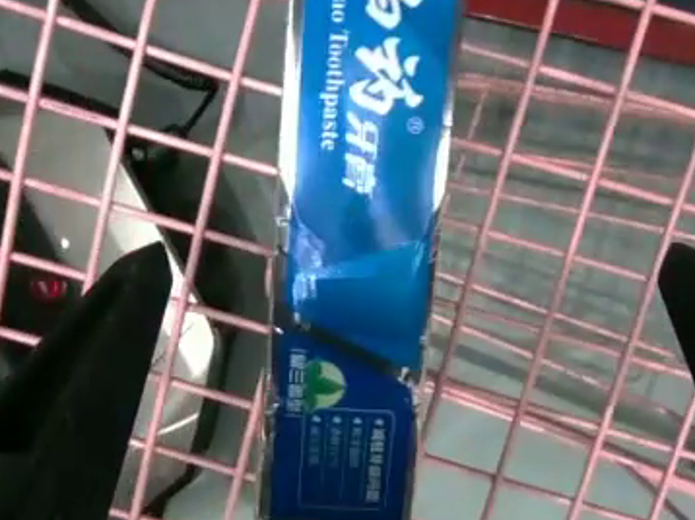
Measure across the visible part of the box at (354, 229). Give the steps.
Physical size ≈ 3.3 cm
Edge pixels: (280, 225), (433, 235)
Size in pixels = √((433 − 280)² + (235 − 225)²) = 153 px
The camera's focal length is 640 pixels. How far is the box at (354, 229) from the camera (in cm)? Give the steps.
Depth = focal length × physical size / size in pixels = 640 × 3.3 / 153 = 13.8 cm
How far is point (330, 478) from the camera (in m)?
0.14
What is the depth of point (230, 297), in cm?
73.0
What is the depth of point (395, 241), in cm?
13.6
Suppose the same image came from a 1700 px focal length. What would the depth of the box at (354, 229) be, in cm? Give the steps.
Depth = focal length × physical size / size in pixels = 1700 × 3.3 / 153 = 36.7 cm
